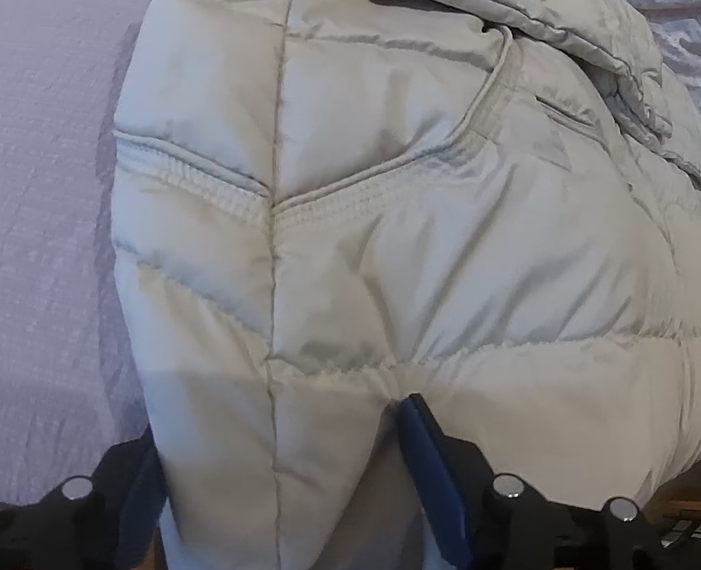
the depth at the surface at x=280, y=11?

123 millimeters

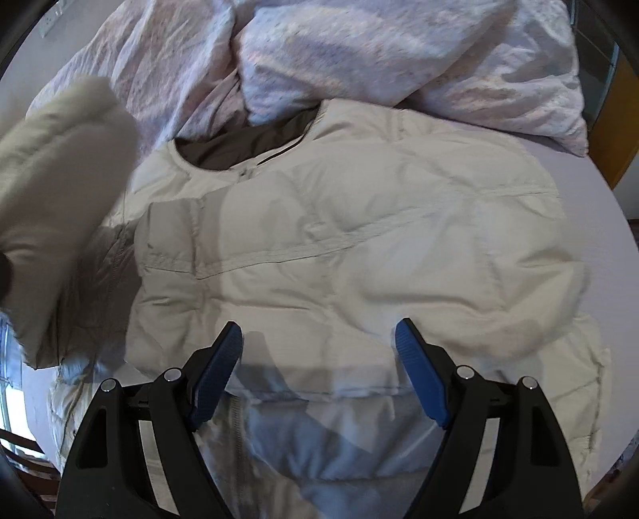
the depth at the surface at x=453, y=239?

144 millimeters

